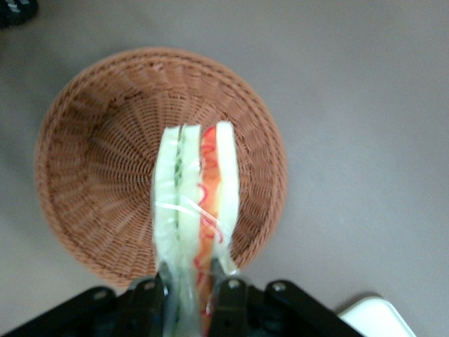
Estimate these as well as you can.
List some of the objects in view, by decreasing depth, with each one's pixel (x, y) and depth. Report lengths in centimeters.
1. white plastic object: [372, 316]; 39.5 cm
2. brown wicker basket: [97, 145]; 34.7 cm

